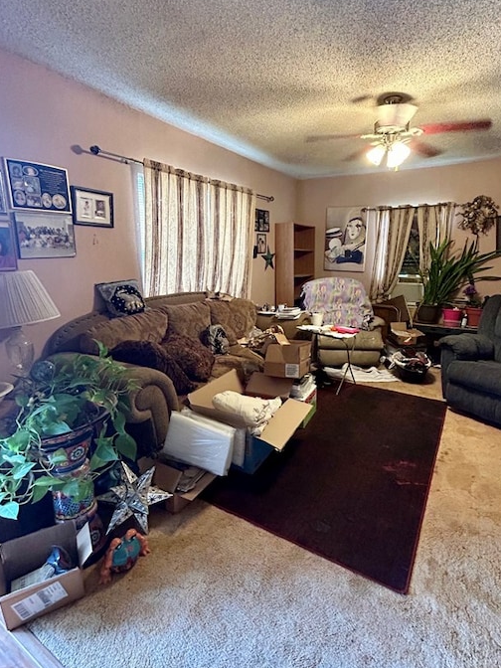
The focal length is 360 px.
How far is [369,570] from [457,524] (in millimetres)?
581

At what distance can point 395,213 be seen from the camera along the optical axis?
4.52 meters

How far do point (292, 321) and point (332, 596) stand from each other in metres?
2.73

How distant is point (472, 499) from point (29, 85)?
3.49 m

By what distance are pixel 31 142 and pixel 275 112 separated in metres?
1.72

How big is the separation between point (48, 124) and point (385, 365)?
3.91m

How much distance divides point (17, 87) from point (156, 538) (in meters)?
2.57

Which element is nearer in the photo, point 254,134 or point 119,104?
point 119,104

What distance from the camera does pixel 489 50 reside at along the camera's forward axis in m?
1.75

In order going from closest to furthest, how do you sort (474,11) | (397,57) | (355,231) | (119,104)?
(474,11)
(397,57)
(119,104)
(355,231)

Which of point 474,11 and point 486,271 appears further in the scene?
point 486,271

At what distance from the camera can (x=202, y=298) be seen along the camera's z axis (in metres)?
3.63

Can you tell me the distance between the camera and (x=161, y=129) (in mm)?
3063

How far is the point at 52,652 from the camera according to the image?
4.42 feet

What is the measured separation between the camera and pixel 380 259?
4729mm

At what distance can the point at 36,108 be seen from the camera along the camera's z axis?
2.20 meters

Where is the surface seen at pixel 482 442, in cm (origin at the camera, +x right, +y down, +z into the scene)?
(168, 78, 250)

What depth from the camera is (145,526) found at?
1.72 meters

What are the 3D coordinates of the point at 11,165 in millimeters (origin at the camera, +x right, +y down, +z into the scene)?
(-1363, -974, 2122)

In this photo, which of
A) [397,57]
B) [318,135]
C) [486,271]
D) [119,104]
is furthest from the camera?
[486,271]

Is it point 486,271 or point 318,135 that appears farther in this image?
point 486,271

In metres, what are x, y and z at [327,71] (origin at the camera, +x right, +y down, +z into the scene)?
(0.47, -1.58, 2.05)

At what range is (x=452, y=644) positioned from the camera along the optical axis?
1.26 metres
